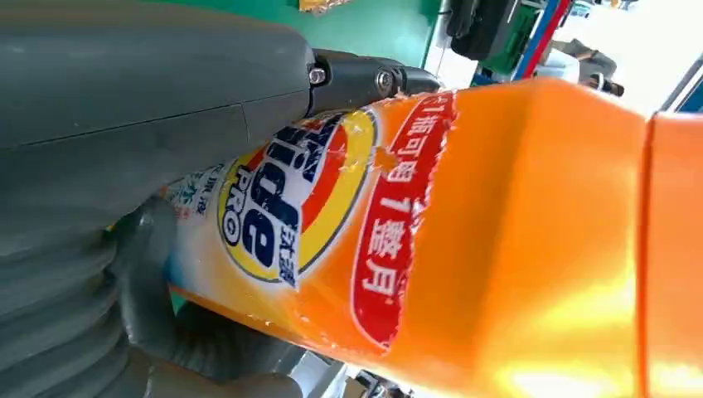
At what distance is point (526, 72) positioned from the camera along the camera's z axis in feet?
7.22
